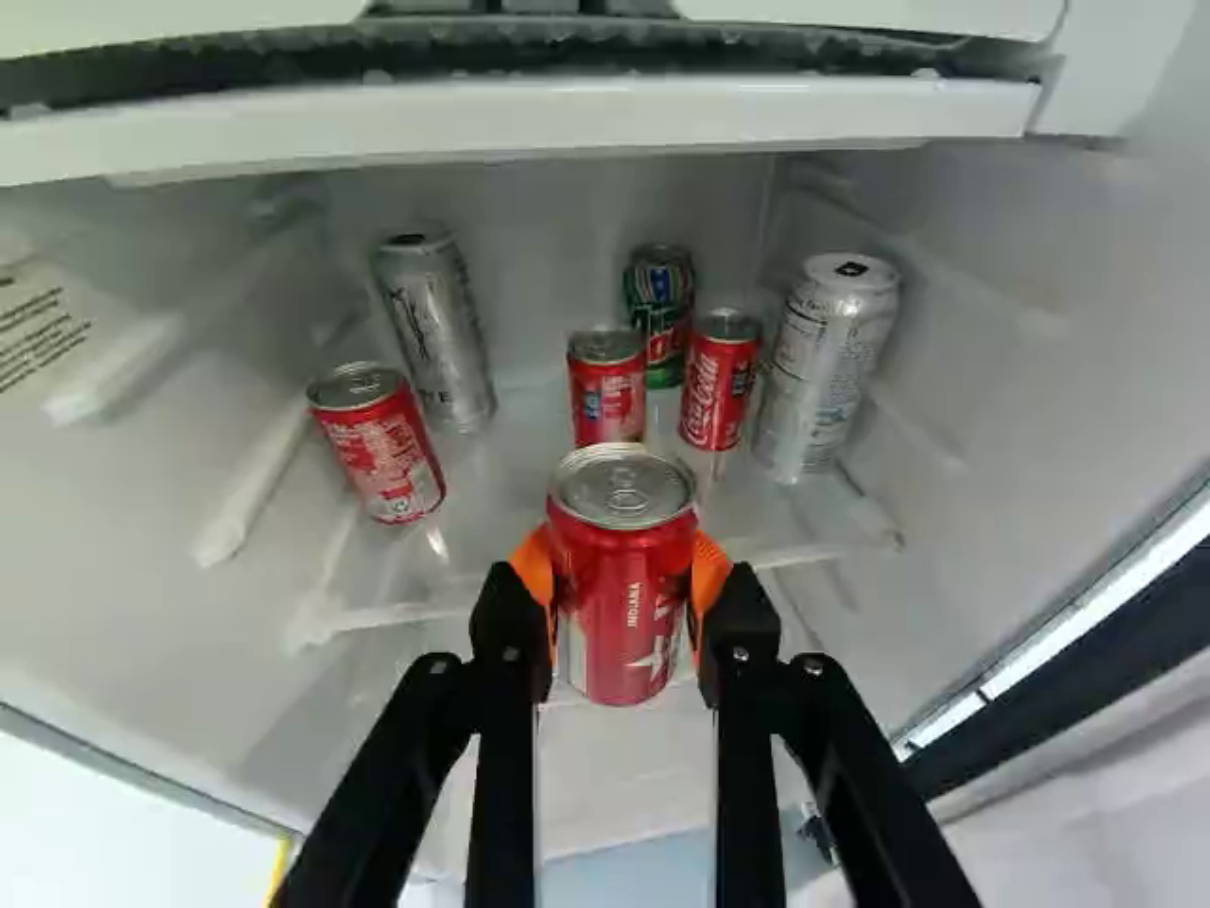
[request] If the robot shifts sideways to the camera's right, does it go away from or toward the silver can at 838,316?
[reply] Toward
[request] If a text caption were centered exactly between the red can at 363,405 and the silver can at 838,316, on which side of the caption would the silver can at 838,316 be: right or left?
[reply] Right
